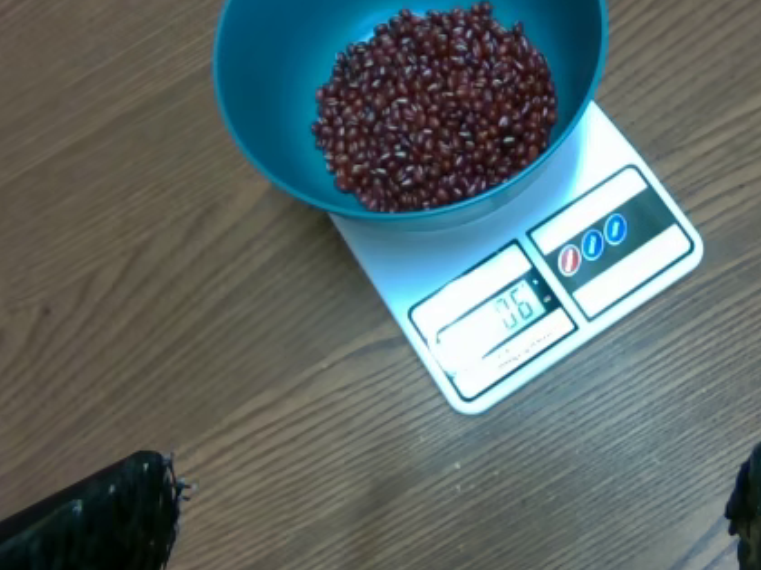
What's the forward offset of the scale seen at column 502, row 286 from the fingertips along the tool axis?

19.6 cm

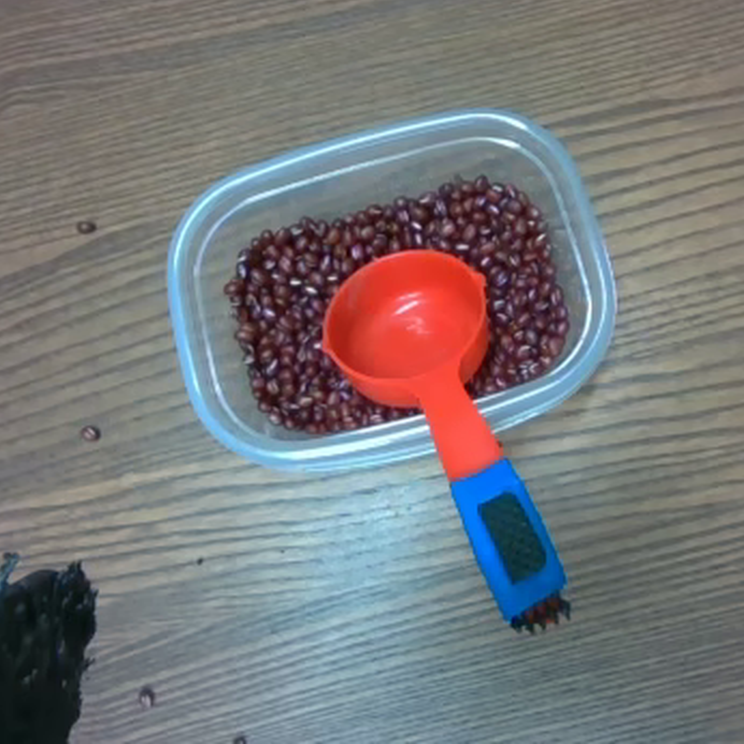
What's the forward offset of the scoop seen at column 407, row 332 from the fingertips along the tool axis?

19.7 cm

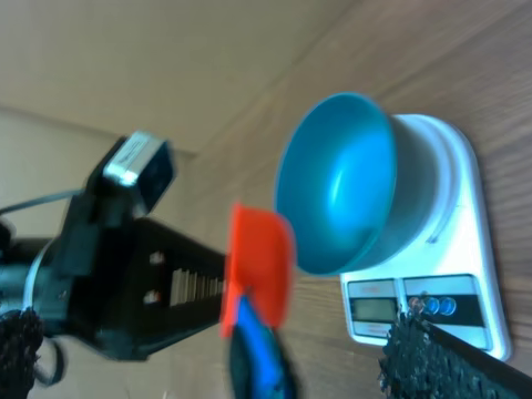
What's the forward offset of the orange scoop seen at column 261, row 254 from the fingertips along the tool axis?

5.6 cm

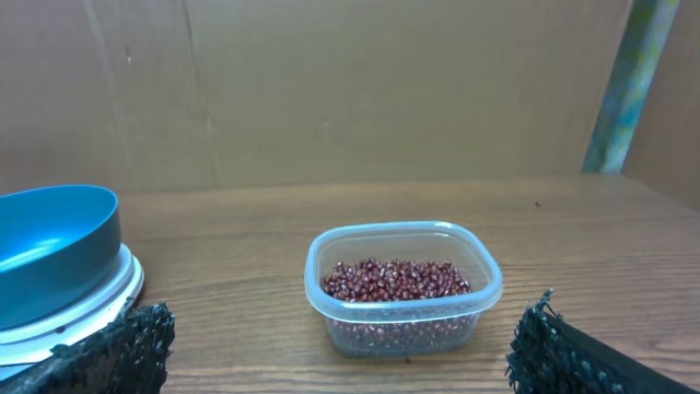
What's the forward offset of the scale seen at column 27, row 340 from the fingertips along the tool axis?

14.2 cm

